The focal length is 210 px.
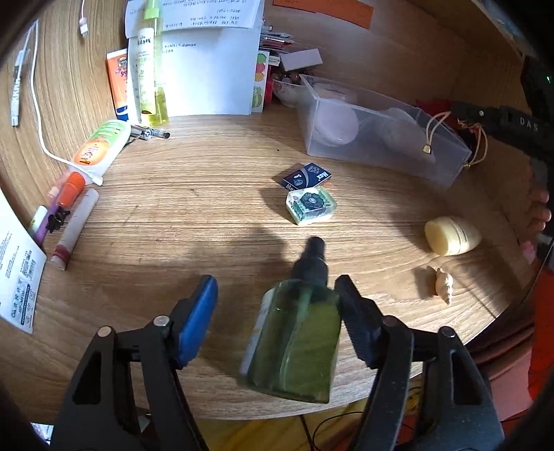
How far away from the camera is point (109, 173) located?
0.190 m

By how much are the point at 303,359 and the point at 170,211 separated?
0.154 metres

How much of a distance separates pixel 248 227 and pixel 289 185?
6.1 cm

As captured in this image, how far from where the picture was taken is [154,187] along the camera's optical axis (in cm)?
18.2

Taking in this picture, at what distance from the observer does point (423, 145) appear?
8.37 inches

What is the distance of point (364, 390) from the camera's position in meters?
0.096

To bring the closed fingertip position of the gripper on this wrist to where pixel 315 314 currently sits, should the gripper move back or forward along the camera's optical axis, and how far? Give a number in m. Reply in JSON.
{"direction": "back", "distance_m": 0.047}

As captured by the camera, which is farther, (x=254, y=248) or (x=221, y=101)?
(x=221, y=101)

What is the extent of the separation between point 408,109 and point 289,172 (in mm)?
309

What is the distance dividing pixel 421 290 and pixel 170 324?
182mm

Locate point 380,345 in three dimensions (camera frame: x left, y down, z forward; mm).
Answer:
(-38, 44, 64)

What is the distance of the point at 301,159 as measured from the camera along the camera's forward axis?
241mm

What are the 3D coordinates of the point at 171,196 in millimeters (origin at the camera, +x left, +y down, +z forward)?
(97, -28, 177)

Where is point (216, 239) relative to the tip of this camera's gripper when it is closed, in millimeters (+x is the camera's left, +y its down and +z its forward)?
(46, -26, 24)

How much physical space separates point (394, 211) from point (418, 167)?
0.108 m

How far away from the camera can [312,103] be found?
0.209 m

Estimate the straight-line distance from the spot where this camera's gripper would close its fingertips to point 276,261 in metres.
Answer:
0.022

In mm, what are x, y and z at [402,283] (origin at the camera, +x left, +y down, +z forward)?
(-102, 46, 149)

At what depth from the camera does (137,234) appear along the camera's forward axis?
0.146 metres

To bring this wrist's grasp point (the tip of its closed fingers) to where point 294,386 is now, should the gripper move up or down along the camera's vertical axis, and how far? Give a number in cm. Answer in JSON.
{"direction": "down", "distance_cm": 2.3}

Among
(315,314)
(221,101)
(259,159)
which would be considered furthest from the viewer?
(221,101)

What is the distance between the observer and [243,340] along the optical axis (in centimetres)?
11.2

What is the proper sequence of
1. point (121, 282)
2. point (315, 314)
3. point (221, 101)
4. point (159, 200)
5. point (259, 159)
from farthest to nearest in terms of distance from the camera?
point (221, 101), point (259, 159), point (159, 200), point (121, 282), point (315, 314)

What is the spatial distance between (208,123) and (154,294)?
0.259 metres

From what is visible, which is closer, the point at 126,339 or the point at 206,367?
the point at 126,339

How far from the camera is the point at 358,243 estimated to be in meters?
0.170

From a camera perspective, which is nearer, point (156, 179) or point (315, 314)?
point (315, 314)
